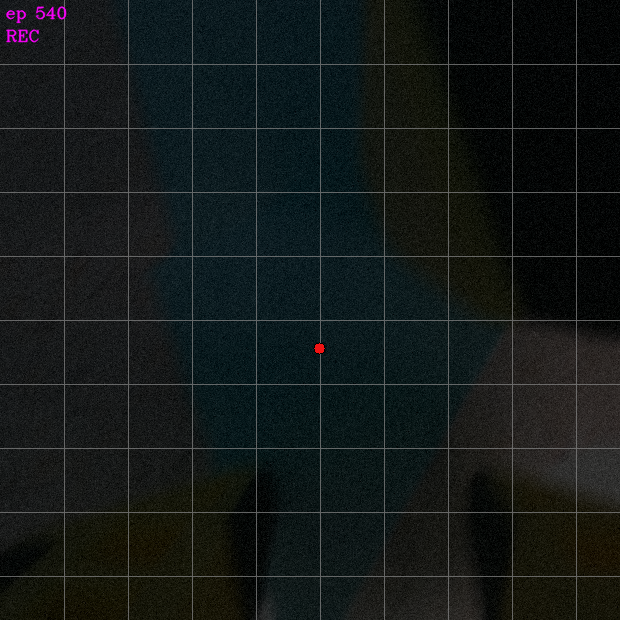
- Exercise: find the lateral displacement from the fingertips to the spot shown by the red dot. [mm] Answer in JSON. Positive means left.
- {"left_mm": 11}
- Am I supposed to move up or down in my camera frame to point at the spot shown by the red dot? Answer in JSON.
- {"value": "up"}
